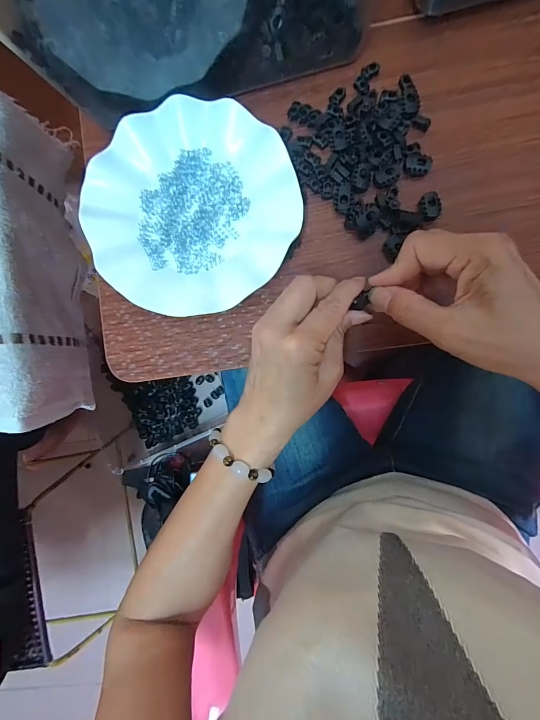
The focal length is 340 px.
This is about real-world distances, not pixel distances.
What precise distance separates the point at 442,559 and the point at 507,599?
0.039 m

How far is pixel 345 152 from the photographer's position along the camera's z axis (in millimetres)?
299

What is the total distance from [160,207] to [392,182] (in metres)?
0.206

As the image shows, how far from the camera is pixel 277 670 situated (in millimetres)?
199

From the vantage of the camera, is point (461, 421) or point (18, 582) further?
point (18, 582)

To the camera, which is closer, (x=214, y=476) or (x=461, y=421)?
(x=214, y=476)

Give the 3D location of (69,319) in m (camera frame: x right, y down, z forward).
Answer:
(-0.267, -0.054, 0.460)

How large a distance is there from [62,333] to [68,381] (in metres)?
0.060

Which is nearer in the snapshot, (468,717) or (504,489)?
(468,717)

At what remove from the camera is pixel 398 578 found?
233 mm

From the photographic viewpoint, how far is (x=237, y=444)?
26.5 cm

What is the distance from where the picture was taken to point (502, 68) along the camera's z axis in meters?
0.300

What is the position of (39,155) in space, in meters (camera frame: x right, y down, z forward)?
(-0.288, -0.255, 0.431)

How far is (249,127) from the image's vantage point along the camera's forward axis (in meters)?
0.296

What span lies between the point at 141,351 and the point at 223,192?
164 millimetres

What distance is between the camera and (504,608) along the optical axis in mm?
207

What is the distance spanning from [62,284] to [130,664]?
1.383ft

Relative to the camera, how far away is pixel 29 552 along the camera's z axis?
510mm

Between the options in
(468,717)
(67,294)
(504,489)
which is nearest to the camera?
(468,717)

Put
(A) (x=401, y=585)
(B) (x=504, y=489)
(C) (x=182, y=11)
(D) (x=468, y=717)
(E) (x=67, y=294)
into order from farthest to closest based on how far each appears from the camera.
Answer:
1. (E) (x=67, y=294)
2. (B) (x=504, y=489)
3. (C) (x=182, y=11)
4. (A) (x=401, y=585)
5. (D) (x=468, y=717)

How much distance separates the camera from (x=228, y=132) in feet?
0.992

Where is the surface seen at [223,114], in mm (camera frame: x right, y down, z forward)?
(-41, -213, 298)

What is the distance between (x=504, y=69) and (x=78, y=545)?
1.068 m
